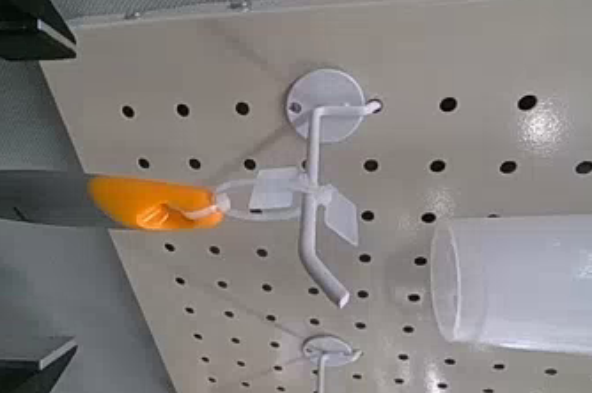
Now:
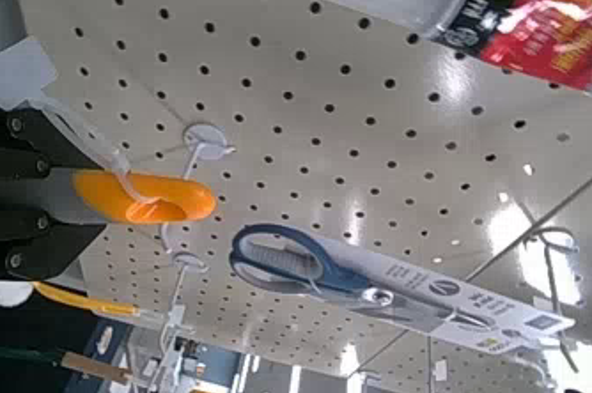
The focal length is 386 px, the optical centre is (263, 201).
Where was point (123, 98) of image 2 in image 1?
[231, 325]
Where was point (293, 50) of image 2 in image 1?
[411, 258]
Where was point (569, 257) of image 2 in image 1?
out of view
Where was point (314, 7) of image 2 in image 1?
[427, 217]
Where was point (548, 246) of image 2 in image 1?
out of view
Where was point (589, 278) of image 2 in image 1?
out of view
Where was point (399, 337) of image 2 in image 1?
out of view
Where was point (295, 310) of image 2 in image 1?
out of view
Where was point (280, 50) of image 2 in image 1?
[396, 260]
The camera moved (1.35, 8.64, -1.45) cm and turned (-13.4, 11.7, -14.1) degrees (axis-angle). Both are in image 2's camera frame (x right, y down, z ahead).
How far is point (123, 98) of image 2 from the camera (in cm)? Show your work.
Match in image 1: (231, 325)
Lens distortion: small
Corrected for the turn = (231, 325) rotated by (13.4, -11.7, 14.1) degrees = (134, 214)
Disparity in y = 214 - 98 = 116 px
Pixels from centre = 214 - 201 = 13 px
Depth = (focal length × move down - pixels from centre × move ahead) / disparity = (386 × 8.64 - 13 × (-1.45)) / 116 = (3335.04 - (-18.85)) / 116 = 3353.89 / 116 = 28.9 cm
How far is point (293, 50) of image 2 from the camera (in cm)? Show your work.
Match in image 1: (411, 258)
Lens distortion: small
Corrected for the turn = (411, 258) rotated by (13.4, -11.7, 14.1) degrees = (319, 190)
Disparity in y = 190 - 50 = 140 px
Pixels from centre = 190 - 201 = -11 px
Depth = (focal length × move down - pixels from centre × move ahead) / disparity = (386 × 8.64 - (-11) × (-1.45)) / 140 = (3335.04 - 15.95) / 140 = 3319.09 / 140 = 23.7 cm
